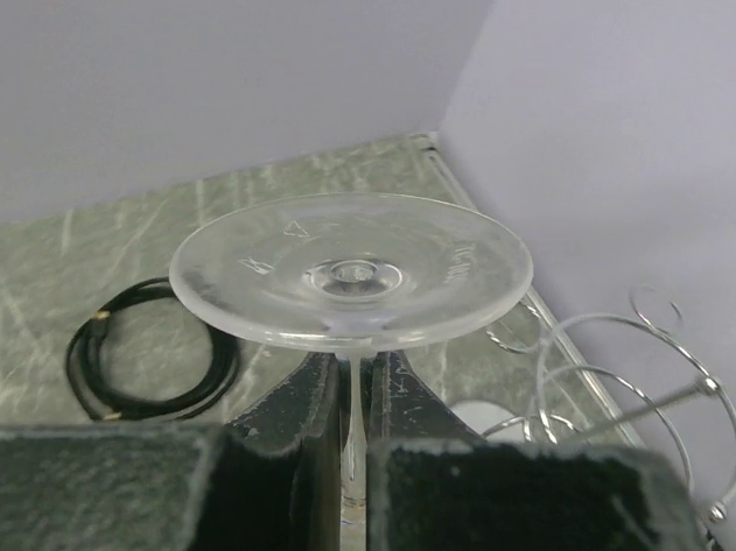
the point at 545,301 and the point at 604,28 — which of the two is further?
the point at 545,301

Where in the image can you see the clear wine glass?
[354,274]

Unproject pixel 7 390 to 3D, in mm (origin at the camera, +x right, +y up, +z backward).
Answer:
(-337, -108, -479)

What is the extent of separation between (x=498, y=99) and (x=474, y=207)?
15.7 centimetres

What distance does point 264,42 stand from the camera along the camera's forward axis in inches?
21.18

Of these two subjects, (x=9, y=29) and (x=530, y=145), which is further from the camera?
(x=530, y=145)

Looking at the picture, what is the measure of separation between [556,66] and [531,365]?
362 millimetres

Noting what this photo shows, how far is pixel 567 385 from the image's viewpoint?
0.617 m

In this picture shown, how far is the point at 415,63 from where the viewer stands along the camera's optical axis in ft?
2.194

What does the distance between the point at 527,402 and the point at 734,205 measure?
11.77 inches

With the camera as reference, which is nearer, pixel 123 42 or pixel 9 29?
pixel 9 29

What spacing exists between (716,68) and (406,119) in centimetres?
41.3

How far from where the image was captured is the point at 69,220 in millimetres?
584

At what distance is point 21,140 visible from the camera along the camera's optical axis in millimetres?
502

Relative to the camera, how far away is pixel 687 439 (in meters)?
0.585

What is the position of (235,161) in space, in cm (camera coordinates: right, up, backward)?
(-17.2, 14.9, -66.2)

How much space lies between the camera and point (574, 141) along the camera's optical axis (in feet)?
1.966

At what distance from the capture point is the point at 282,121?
2.118ft
